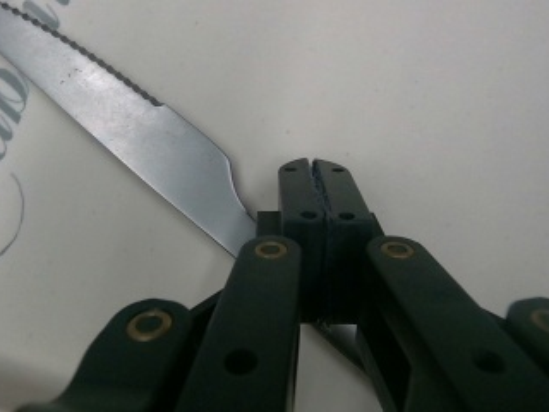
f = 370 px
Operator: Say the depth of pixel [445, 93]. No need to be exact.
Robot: The camera is 11 cm from pixel [445, 93].
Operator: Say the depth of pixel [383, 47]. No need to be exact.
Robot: The camera is 11 cm from pixel [383, 47].
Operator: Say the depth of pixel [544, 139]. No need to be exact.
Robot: The camera is 12 cm from pixel [544, 139].
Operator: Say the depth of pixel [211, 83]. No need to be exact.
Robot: The camera is 11 cm from pixel [211, 83].
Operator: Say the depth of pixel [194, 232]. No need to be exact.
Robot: The camera is 11 cm from pixel [194, 232].
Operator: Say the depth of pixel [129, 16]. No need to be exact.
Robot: The camera is 11 cm from pixel [129, 16].
